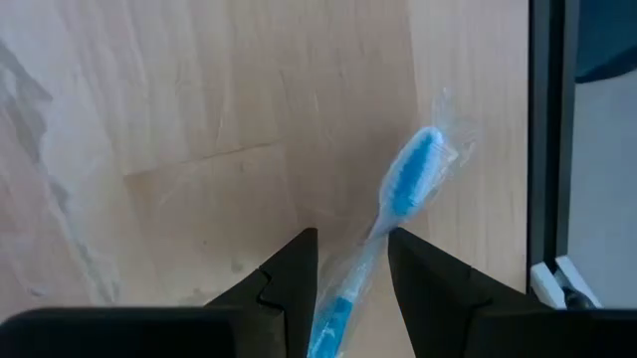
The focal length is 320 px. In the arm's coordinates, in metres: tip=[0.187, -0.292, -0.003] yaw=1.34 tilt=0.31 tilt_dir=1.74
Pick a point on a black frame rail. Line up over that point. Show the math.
Black frame rail: at (547, 149)
Where the gripper would land: (346, 233)
Offset right in the image ~ 0.084 m
Offset up in the image ~ 0.026 m
Image right, in the arm's axes = (cos(yaw), sin(yaw)) = (cos(1.34), sin(1.34)) = (0.229, 0.973)
Image up, in the arm's axes = (-sin(yaw), cos(yaw)) = (-0.973, 0.229)
Move = offset right * image right + offset up * image up = 0.084 * (0.229, 0.973) + 0.026 * (-0.973, 0.229) = (-0.006, 0.088) m
Target = tip + move = (0.187, -0.292) + (-0.006, 0.088) = (0.181, -0.204) m
Distance to move = sqrt((-0.006)**2 + 0.088**2) = 0.088 m
Lined up already (within 0.02 m)? 0.088 >= 0.02, so no
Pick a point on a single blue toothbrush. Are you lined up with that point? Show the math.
Single blue toothbrush: at (408, 184)
Where the gripper would land: (346, 233)
Offset right in the image ~ 0.020 m
Offset up in the image ~ 0.017 m
Image right, in the arm's axes = (cos(yaw), sin(yaw)) = (cos(1.34), sin(1.34)) = (0.229, 0.973)
Image up, in the arm's axes = (-sin(yaw), cos(yaw)) = (-0.973, 0.229)
Move = offset right * image right + offset up * image up = 0.020 * (0.229, 0.973) + 0.017 * (-0.973, 0.229) = (-0.012, 0.023) m
Target = tip + move = (0.187, -0.292) + (-0.012, 0.023) = (0.175, -0.269) m
Distance to move = sqrt((-0.012)**2 + 0.023**2) = 0.026 m
Lined up (within 0.02 m)? 0.026 >= 0.02, so no
